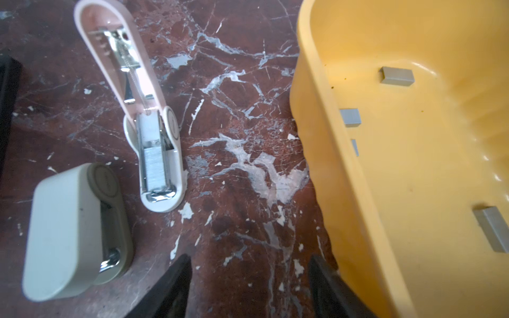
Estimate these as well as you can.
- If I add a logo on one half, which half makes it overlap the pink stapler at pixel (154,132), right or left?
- Left
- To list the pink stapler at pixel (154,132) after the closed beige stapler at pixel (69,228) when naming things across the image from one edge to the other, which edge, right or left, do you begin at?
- Left
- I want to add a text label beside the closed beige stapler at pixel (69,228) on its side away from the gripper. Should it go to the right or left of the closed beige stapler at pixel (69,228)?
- Left
